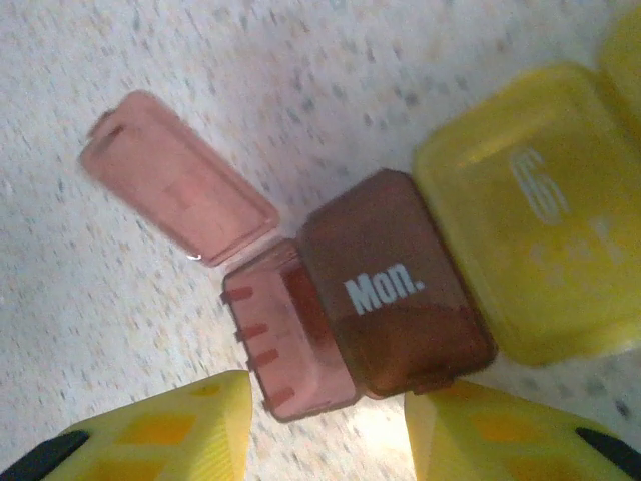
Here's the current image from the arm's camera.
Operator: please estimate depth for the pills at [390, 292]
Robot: 3 inches or so.
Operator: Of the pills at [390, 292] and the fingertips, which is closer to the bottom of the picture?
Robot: The fingertips are closer to the bottom edge than the pills at [390, 292].
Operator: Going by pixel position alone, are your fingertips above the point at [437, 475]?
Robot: Yes.
